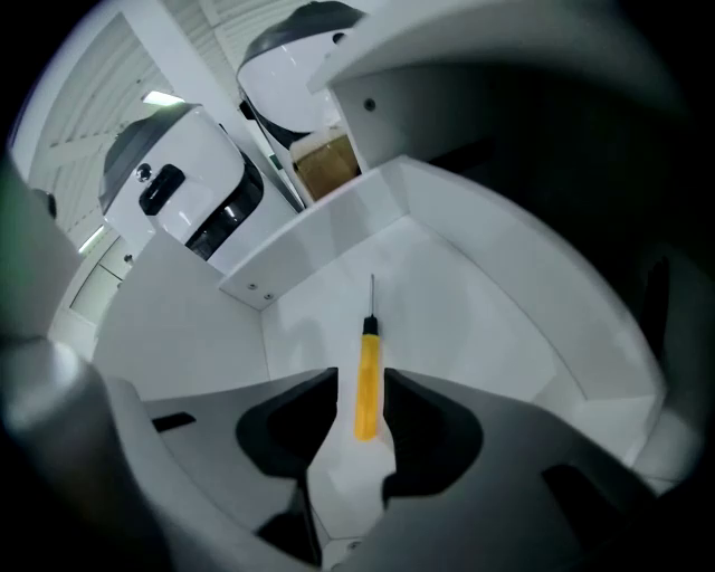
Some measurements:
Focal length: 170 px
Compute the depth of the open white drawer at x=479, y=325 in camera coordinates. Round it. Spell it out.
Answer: Thirteen centimetres.
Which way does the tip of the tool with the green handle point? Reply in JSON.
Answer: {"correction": "the tool's handle is yellow, not green", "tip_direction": "away from the gripper, toward the top of the photo"}
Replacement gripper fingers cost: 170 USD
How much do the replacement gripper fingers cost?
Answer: The replacement gripper fingers cost 170 USD.
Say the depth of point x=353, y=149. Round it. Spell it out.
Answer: Eighteen centimetres.
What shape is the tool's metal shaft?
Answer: Thin and straight
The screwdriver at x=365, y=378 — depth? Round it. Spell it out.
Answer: Thirteen centimetres.
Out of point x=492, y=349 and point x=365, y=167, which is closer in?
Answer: Point x=492, y=349.
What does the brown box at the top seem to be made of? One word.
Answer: Cardboard
